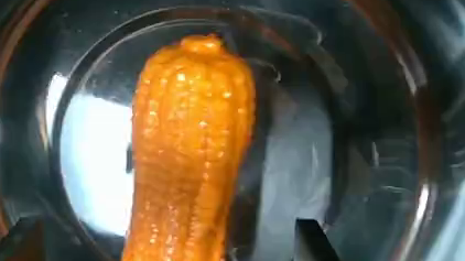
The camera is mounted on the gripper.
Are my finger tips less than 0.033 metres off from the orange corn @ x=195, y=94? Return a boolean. False
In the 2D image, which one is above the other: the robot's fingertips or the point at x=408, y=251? The robot's fingertips
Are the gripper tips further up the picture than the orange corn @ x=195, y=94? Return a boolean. False
